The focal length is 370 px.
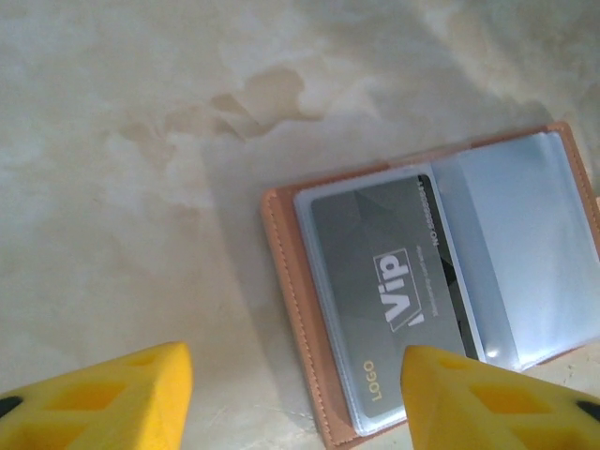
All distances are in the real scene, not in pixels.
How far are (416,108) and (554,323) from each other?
0.372 ft

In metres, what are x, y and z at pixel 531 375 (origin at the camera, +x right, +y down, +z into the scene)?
(0.108, 0.067, 0.166)

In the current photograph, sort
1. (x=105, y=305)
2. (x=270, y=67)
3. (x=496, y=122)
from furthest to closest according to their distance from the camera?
(x=496, y=122), (x=270, y=67), (x=105, y=305)

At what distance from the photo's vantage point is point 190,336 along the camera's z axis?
13.7 centimetres

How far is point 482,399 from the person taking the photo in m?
0.070

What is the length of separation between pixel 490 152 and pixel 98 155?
163mm

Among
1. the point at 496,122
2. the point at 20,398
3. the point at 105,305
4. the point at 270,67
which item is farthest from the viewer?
the point at 496,122

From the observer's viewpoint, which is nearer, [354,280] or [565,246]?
[354,280]

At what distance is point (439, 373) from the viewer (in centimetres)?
7.4

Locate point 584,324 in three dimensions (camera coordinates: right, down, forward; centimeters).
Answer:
(13.2, 4.4, 16.6)

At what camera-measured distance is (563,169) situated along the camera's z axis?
0.176 meters

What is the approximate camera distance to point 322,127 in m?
0.156

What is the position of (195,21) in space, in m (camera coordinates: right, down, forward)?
(-0.040, -0.084, 0.149)

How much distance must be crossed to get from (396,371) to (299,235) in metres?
0.066

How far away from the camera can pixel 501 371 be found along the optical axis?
7.5cm

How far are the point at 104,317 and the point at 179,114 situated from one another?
0.265 ft

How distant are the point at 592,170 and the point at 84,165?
0.235 m

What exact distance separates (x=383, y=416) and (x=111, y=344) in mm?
105

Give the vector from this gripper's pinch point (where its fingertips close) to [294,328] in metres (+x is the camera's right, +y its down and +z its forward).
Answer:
(0.000, 0.005, 0.049)

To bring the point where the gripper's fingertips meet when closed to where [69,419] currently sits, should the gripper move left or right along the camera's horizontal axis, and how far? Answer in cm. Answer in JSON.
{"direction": "left", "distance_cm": 3.6}

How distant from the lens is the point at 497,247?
15.9 cm

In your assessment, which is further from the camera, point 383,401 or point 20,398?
point 383,401

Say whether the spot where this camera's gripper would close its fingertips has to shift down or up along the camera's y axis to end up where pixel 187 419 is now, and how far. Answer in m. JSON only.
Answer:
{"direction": "down", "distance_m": 0.035}

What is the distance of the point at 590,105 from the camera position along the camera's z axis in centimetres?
19.0

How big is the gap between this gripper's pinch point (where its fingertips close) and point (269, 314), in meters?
0.051

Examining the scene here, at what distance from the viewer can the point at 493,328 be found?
15.4 cm
